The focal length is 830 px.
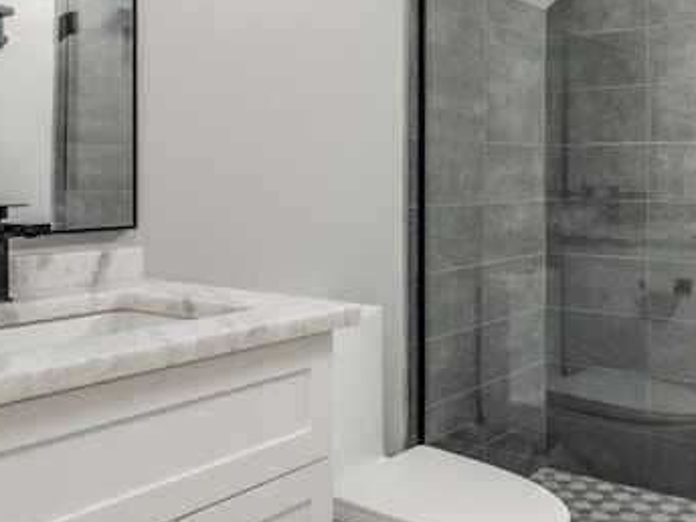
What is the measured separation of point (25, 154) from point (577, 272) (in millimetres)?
1769

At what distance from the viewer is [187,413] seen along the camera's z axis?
1.10 metres

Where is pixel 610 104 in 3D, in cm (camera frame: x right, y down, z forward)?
(83, -50, 256)

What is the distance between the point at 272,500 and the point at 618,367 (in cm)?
169

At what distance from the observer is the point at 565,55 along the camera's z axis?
2.59m

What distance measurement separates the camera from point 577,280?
105 inches

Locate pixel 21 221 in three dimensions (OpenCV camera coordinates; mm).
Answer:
(-573, -73, 1497)

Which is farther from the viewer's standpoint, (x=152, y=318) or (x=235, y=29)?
(x=235, y=29)

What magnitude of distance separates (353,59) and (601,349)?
122 cm

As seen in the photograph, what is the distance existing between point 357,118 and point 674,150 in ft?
3.33

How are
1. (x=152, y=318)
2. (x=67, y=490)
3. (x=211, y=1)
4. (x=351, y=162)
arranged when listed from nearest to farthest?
(x=67, y=490) < (x=152, y=318) < (x=211, y=1) < (x=351, y=162)

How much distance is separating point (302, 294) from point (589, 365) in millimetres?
1068

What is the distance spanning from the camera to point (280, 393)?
1238mm

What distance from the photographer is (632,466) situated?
259cm

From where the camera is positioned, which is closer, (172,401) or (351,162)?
(172,401)

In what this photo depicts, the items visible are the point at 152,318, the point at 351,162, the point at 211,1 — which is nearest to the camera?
the point at 152,318

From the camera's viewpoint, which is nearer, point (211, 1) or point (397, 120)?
point (211, 1)

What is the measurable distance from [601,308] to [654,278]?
199mm

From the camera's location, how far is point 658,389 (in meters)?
2.54

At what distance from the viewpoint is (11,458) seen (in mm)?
919

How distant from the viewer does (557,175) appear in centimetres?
265

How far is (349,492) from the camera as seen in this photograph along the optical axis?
1810mm

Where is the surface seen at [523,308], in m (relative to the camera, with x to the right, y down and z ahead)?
(0.57, 0.15, 2.70)
